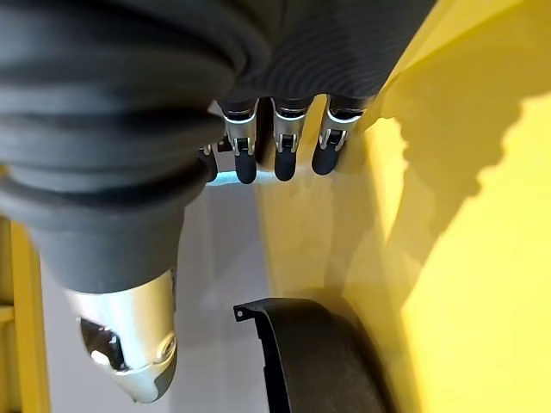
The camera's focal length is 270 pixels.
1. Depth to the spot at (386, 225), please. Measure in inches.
The spot at (386, 225) sits about 5.4 inches away.
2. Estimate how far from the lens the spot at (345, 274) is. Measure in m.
Roughly 0.179 metres.
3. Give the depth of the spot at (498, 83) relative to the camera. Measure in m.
0.086 metres, roughly.
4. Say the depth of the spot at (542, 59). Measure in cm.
Its depth is about 7.4 centimetres.
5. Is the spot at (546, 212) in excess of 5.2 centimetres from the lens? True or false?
true
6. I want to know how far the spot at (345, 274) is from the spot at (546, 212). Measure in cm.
Straight line: 11.3 centimetres.
